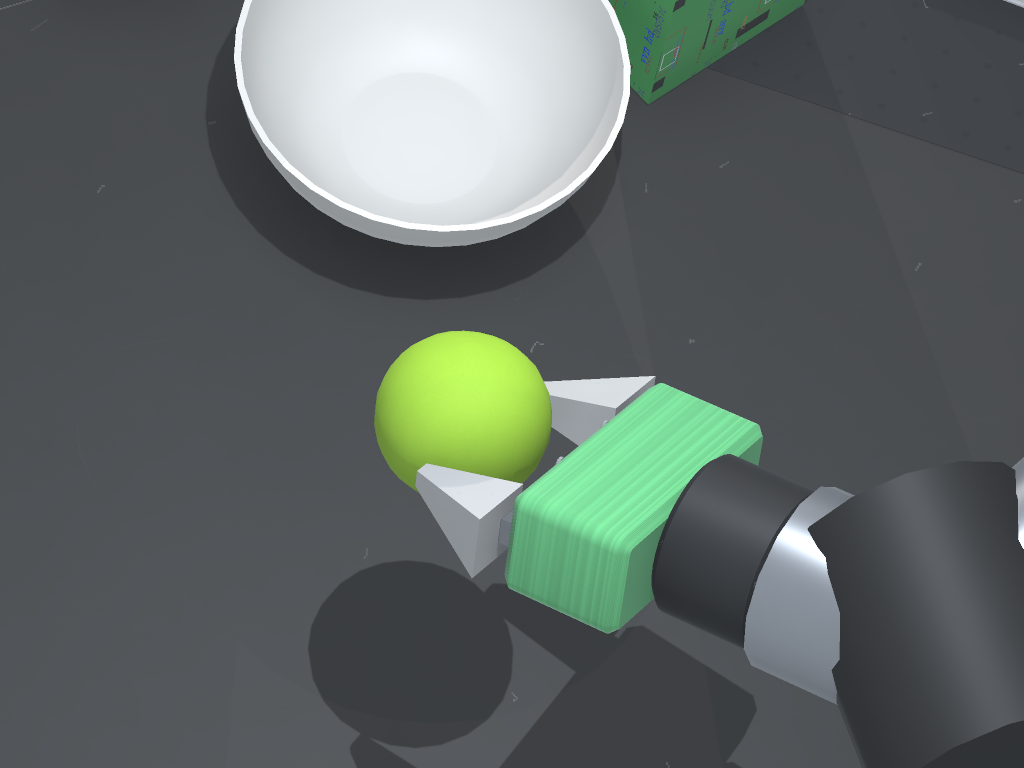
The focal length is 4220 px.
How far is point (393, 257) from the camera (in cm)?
189.6
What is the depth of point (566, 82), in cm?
192.3
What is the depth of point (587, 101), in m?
1.91
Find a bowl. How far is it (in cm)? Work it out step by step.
Position in the image: (433, 108)
Endpoints: (250, 123), (622, 123)
Size in the image = 622 - 250 = 372 px
Real size ≈ 16.5 cm
Depth = focal length * real size / size in the image = 4220 * 16.5 / 372 = 187.2 cm
